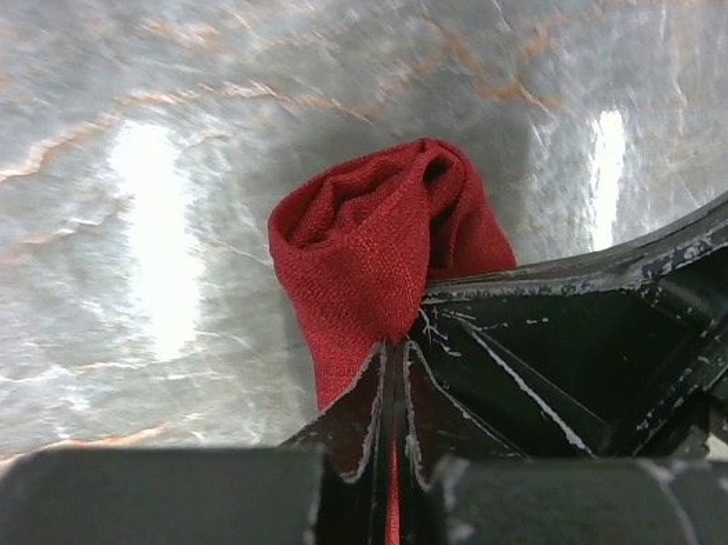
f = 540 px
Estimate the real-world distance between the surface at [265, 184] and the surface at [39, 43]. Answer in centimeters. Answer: About 7.1 centimeters
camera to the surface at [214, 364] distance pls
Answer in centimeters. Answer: About 19.2 centimeters
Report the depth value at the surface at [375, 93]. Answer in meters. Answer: About 0.174 meters
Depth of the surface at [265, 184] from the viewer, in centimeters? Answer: About 17.7 centimeters
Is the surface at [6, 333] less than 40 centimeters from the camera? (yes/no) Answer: Yes
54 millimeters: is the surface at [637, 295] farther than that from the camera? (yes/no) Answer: Yes
